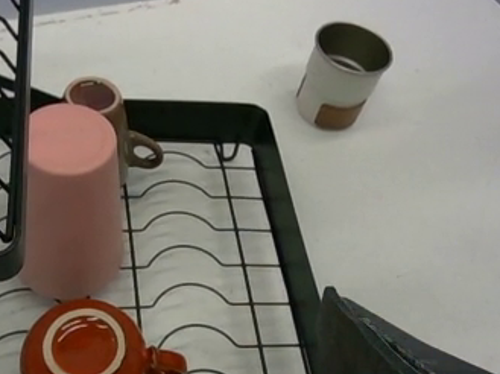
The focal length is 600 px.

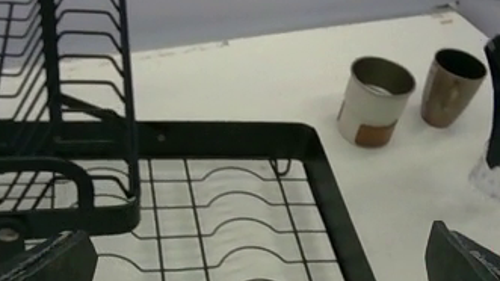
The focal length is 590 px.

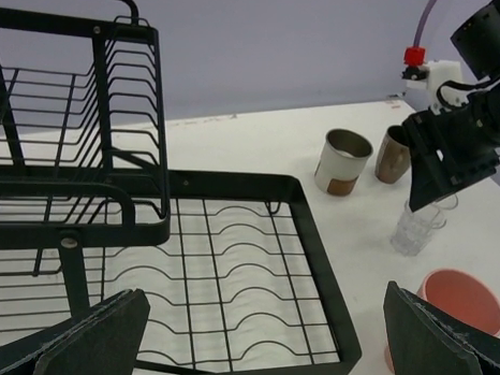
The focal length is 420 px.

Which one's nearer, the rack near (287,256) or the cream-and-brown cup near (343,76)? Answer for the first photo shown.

the rack

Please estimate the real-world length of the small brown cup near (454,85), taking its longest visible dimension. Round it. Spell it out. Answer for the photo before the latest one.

ten centimetres

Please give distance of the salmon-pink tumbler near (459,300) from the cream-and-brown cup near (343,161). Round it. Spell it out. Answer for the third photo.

twenty-eight centimetres

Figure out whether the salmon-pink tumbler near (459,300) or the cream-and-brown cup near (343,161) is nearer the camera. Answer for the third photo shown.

the salmon-pink tumbler

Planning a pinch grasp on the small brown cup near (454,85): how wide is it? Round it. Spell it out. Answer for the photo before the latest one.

six centimetres

